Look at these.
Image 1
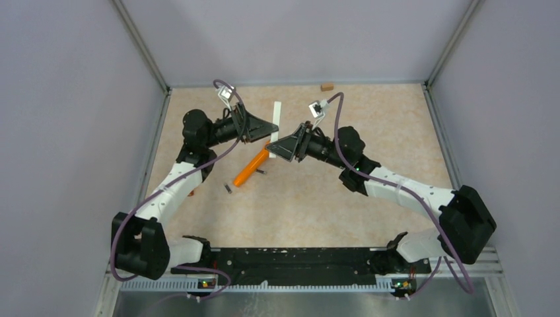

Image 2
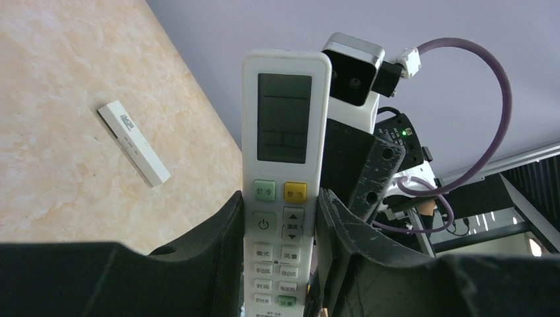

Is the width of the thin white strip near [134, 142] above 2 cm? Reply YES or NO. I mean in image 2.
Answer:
YES
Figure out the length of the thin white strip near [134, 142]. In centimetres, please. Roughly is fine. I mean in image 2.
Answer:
~15 cm
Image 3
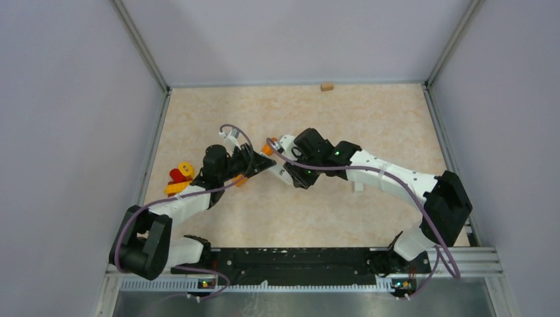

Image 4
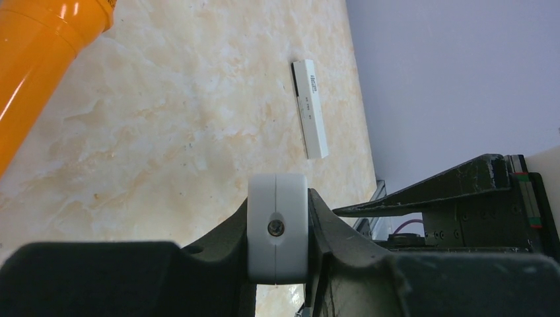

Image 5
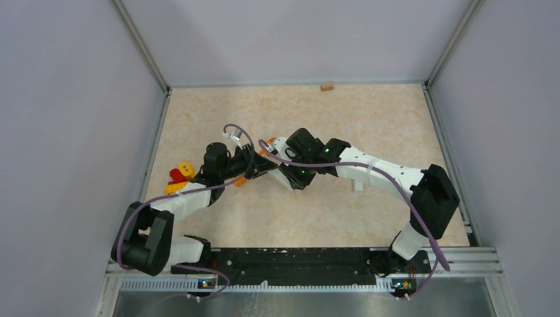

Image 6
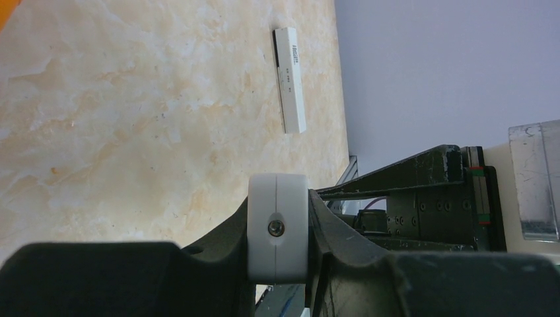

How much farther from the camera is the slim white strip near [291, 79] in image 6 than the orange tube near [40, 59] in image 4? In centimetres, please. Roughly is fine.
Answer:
27 cm
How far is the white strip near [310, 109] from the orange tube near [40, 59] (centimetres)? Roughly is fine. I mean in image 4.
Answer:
~33 cm
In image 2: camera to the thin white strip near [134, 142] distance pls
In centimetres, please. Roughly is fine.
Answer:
~46 cm
